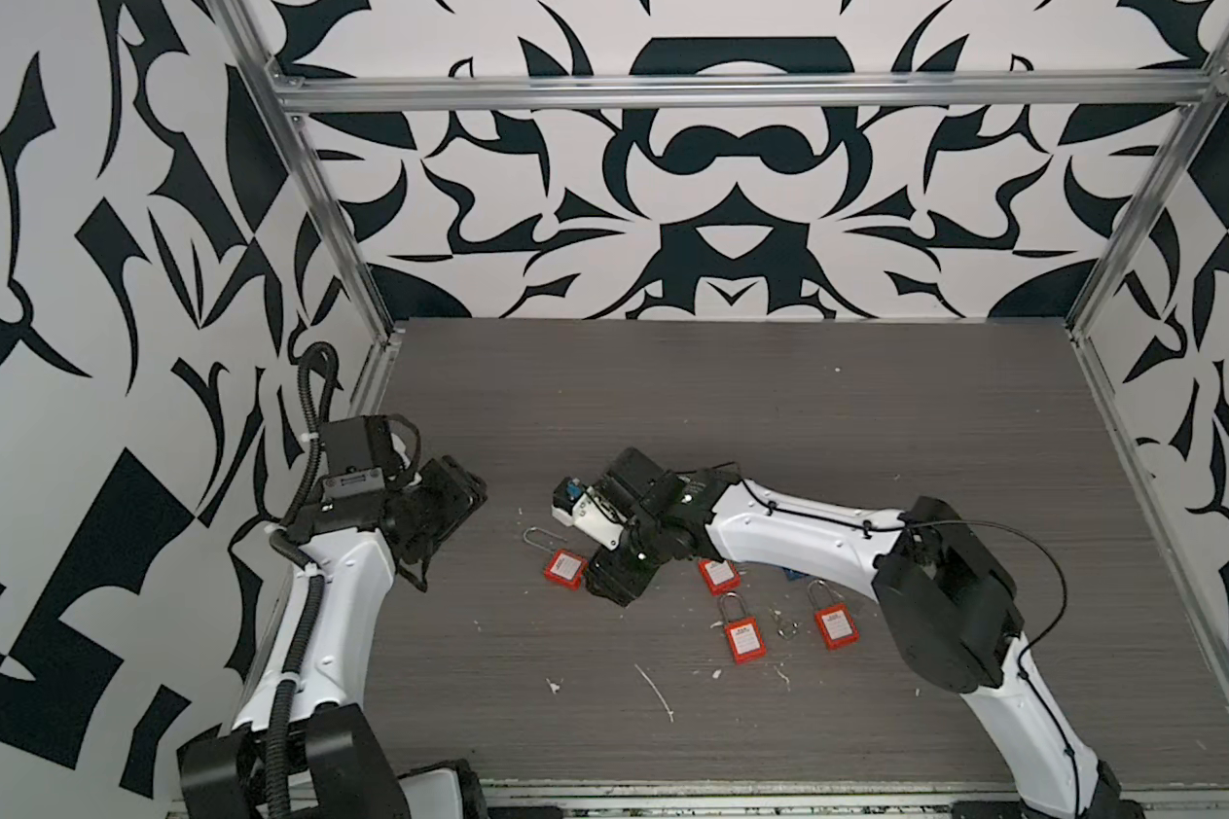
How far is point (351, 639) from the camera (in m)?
0.497
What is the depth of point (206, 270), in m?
0.861
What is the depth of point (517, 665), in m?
0.882
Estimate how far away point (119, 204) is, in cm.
72.0
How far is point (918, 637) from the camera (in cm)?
55.1
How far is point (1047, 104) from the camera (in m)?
1.001
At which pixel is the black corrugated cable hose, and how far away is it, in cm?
(284, 543), 60.1 cm
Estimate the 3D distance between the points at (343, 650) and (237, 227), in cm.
67.7
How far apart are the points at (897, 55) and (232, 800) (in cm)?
99.9
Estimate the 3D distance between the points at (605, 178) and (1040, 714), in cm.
87.0
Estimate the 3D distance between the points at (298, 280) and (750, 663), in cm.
81.5
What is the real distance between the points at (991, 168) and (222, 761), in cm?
109.1
